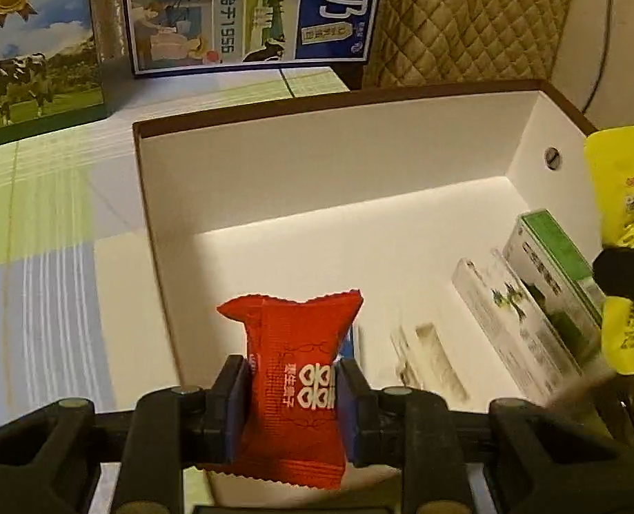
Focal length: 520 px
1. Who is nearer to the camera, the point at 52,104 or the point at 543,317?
point at 543,317
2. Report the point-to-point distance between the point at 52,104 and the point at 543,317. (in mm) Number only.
477
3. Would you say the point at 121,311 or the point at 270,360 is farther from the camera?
point at 121,311
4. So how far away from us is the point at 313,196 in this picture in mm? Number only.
416
